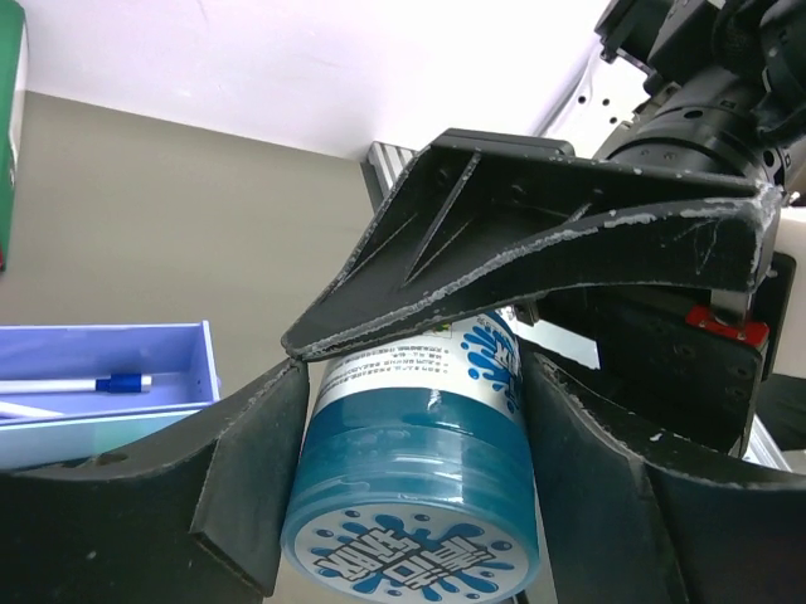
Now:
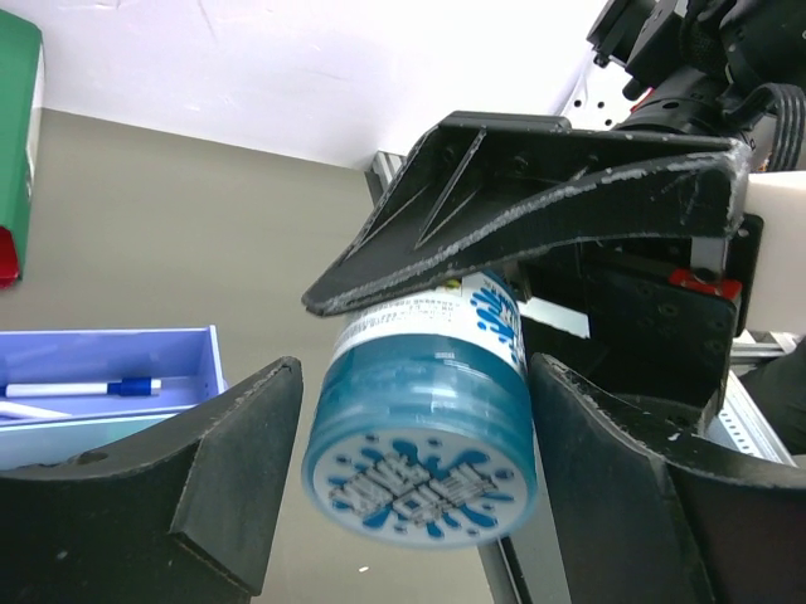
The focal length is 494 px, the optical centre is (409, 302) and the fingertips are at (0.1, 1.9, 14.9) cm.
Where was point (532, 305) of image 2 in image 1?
[538, 327]
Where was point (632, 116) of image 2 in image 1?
[647, 126]
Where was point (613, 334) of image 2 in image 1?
[625, 368]
